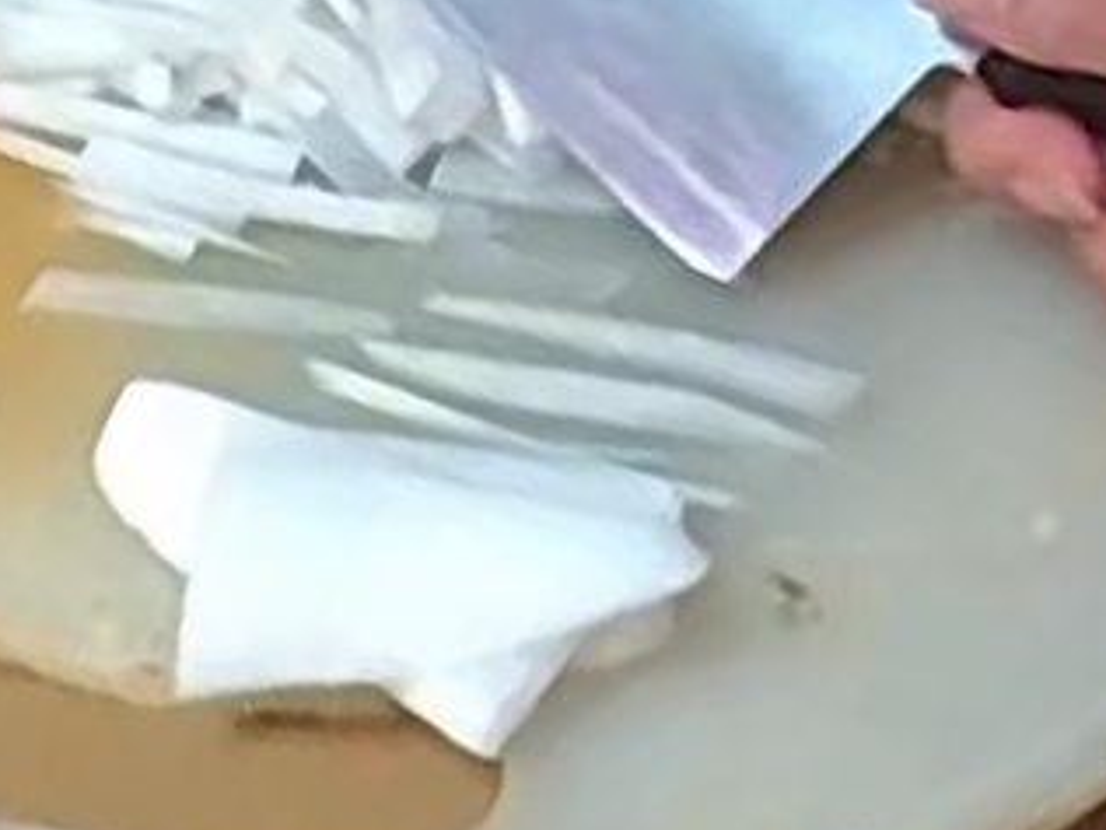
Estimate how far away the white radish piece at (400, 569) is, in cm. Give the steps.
Edge pixels: (93, 455), (706, 570)
True span: about 8.7 cm
Span in pixels = sqrt((706 - 93)^2 + (570 - 455)^2) = 624 px
Focal length: about 2470 px
Depth = focal length * true span / span in pixels = 2470 * 8.7 / 624 = 34.4 cm
